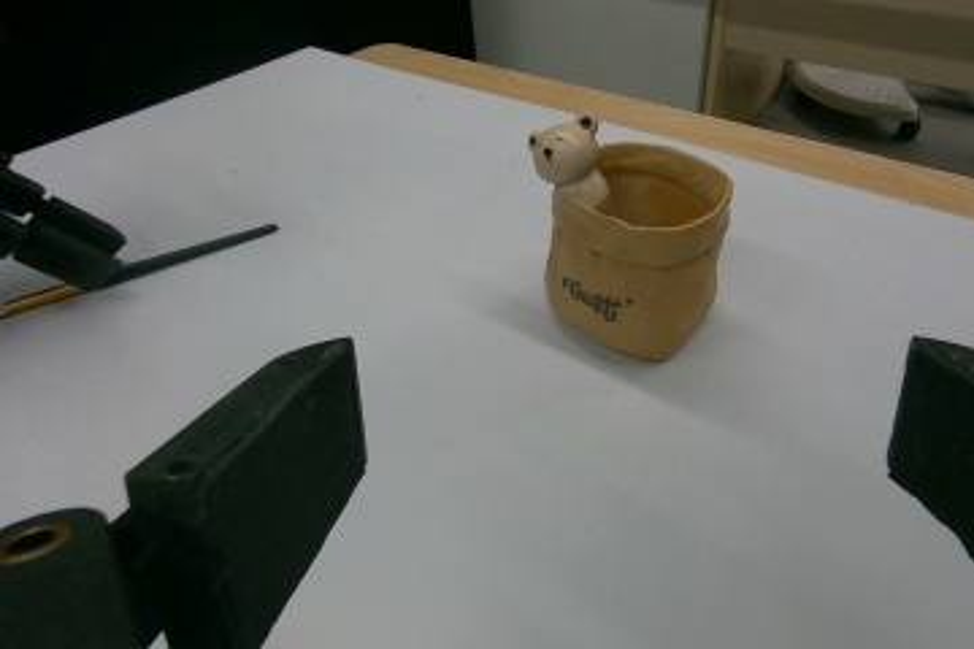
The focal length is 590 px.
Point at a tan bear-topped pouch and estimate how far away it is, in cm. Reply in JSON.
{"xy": [637, 250], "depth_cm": 23.9}
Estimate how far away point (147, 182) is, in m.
0.43
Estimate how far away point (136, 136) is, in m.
0.49
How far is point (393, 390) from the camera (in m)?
0.27
